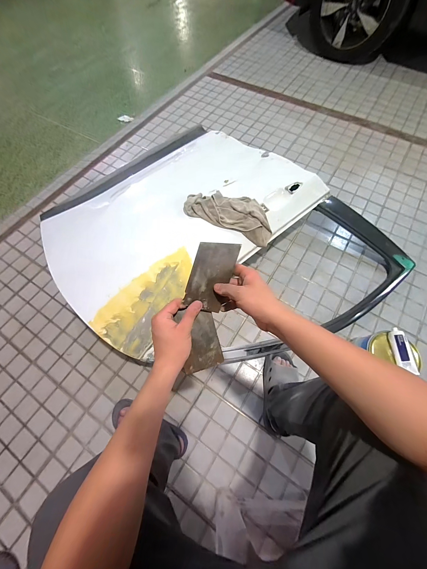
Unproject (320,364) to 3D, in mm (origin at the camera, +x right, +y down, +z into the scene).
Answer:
(164, 122, 346)

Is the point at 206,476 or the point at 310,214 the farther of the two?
the point at 310,214

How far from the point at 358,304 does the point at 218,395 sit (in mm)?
736

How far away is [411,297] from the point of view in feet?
3.48

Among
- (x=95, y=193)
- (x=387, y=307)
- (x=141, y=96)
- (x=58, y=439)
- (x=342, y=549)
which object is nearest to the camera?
(x=342, y=549)

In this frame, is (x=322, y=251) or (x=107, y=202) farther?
(x=322, y=251)

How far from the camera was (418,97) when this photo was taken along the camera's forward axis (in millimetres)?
1890

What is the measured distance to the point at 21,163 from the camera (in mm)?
1743

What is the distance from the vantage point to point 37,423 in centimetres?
82.5

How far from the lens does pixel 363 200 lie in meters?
1.31

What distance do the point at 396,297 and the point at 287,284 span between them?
1.682 feet

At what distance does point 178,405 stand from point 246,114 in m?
1.96

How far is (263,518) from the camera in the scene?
728 millimetres

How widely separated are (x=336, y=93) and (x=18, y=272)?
263.2cm

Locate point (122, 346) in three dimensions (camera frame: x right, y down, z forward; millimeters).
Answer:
(-311, 213, 777)

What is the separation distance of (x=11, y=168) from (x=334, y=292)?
7.765ft

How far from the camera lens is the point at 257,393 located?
0.87m

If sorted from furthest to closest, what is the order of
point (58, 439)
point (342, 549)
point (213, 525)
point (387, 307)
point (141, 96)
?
point (141, 96)
point (387, 307)
point (58, 439)
point (213, 525)
point (342, 549)

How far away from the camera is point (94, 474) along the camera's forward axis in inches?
11.07

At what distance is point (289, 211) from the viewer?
0.99 metres

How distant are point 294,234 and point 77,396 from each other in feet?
3.99

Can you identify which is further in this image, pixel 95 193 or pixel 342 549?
pixel 95 193

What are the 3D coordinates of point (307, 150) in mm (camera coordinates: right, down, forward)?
(621, -893, 1507)
